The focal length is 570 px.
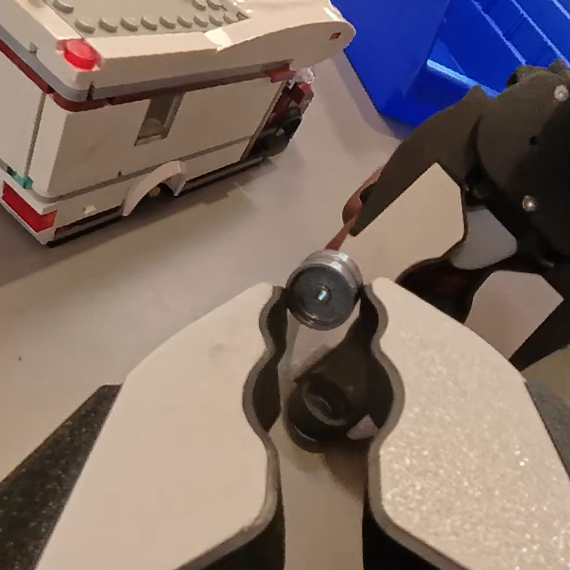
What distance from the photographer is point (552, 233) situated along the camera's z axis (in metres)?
0.20

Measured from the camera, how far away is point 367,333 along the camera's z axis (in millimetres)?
119

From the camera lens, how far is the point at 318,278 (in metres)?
0.14

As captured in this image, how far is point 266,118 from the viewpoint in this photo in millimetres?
263

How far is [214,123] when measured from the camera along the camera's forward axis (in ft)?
0.75

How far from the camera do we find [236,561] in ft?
0.22

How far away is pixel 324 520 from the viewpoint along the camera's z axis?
0.596 feet
